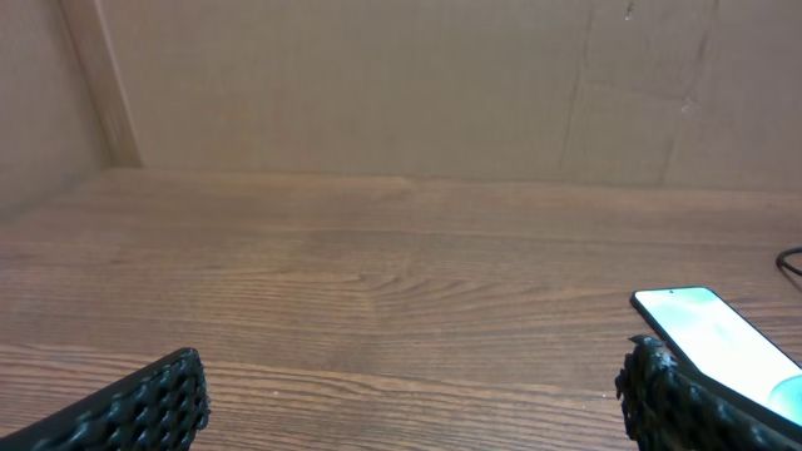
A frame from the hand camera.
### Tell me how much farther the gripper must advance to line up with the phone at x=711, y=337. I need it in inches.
7.0 inches

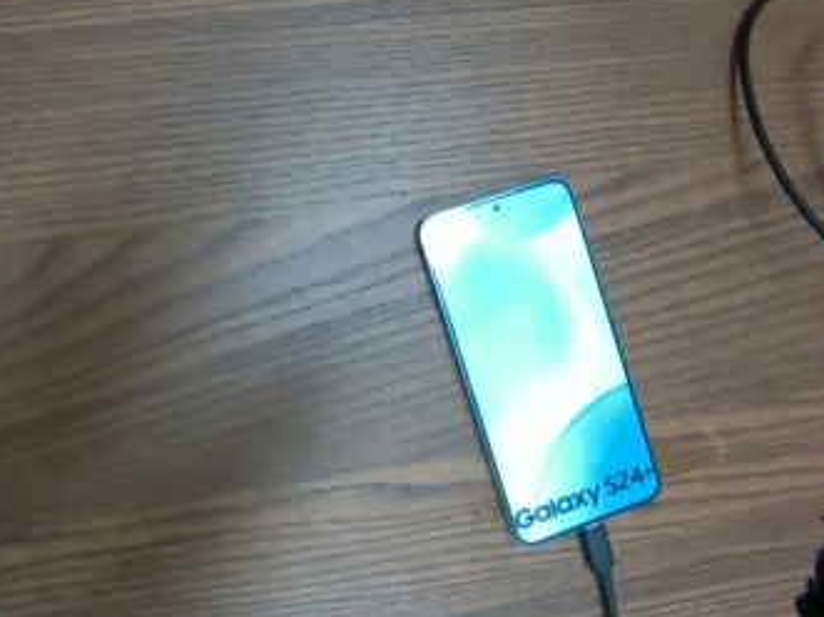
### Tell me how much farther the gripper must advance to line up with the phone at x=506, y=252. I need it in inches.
10.6 inches

